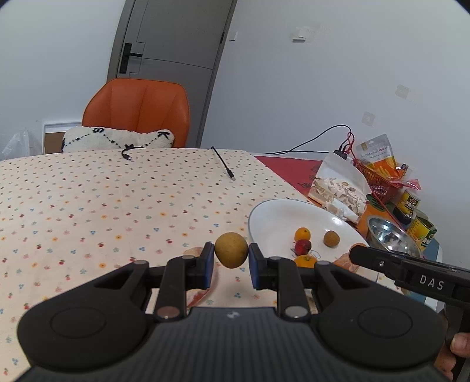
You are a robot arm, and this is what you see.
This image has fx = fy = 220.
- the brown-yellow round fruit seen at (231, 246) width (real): 2 cm
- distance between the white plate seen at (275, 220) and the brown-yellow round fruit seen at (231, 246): 20 cm
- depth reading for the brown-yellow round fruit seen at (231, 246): 15 cm
